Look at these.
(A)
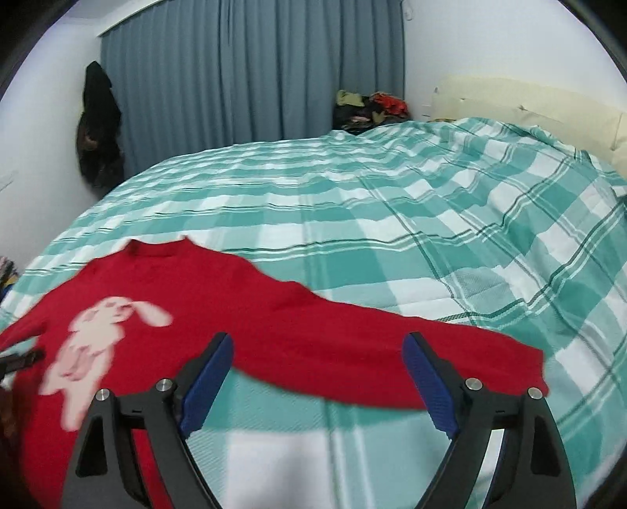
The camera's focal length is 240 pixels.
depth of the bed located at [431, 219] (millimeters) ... 414
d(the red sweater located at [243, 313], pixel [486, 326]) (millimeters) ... 273
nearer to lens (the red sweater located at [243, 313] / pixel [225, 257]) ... red sweater located at [243, 313]
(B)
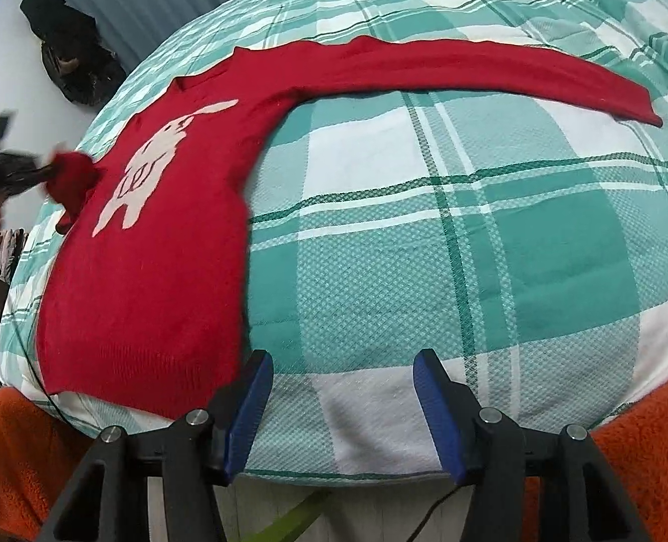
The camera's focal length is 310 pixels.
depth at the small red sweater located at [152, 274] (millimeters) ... 194
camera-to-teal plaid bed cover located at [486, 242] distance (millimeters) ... 135
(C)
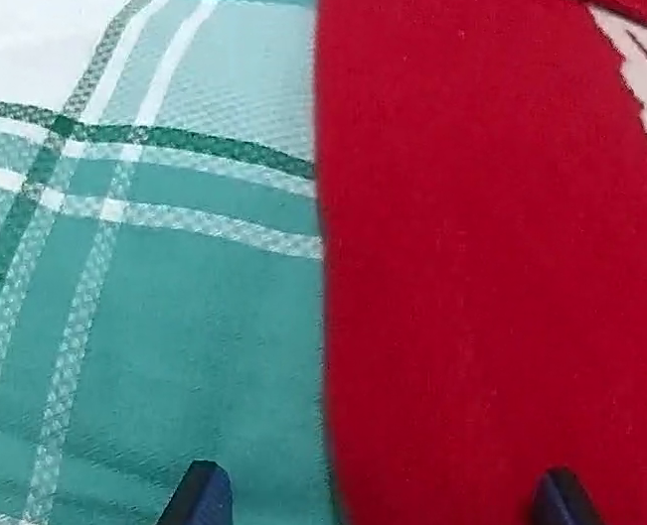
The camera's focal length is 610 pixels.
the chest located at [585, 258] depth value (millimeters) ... 147
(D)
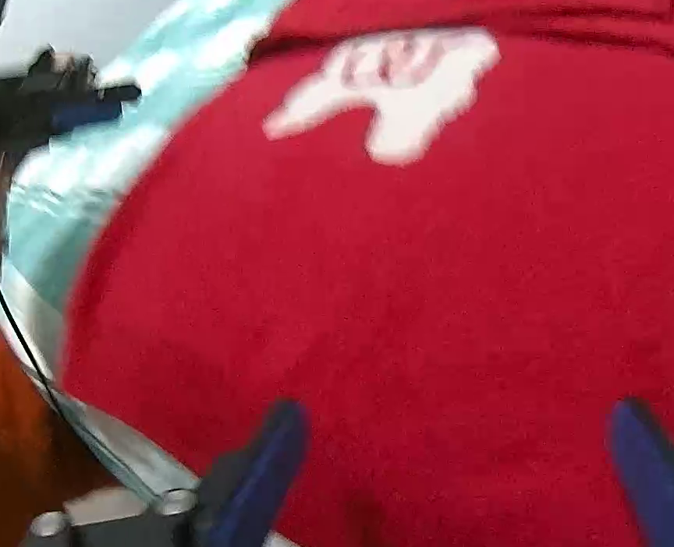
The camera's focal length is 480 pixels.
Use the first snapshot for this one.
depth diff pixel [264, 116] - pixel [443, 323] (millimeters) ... 1623
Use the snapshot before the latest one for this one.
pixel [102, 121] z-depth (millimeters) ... 149
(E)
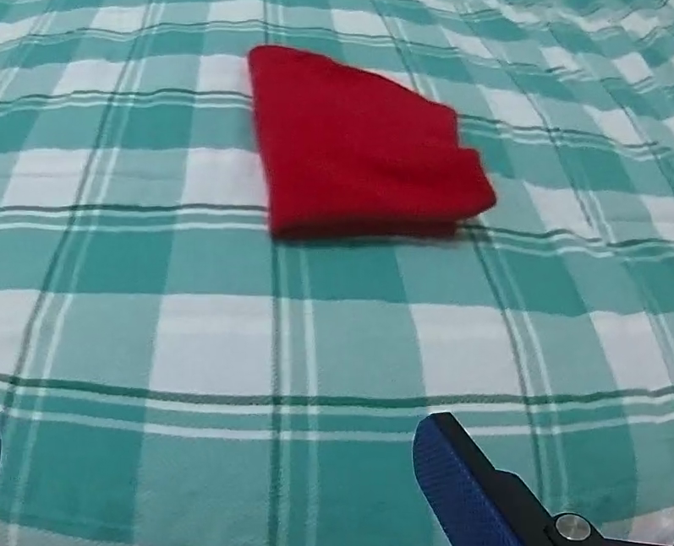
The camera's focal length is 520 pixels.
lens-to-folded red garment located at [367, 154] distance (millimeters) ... 459
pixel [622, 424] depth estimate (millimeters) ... 345
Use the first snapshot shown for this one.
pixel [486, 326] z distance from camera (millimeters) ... 218
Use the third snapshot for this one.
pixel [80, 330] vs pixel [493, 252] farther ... pixel [493, 252]
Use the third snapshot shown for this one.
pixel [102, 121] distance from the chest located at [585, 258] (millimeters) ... 129
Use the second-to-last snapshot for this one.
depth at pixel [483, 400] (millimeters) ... 129
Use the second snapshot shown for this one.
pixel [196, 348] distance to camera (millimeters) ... 163
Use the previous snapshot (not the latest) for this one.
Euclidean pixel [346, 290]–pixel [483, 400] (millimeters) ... 64
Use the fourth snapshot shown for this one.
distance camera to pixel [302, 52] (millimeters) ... 321
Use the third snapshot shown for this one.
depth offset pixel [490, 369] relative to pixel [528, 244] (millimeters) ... -20
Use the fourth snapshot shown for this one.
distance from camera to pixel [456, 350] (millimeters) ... 140
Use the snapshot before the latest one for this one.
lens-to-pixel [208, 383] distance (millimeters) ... 188
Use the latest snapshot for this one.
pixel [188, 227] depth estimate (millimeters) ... 393
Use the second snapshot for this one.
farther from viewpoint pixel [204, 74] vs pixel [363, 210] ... pixel [204, 74]
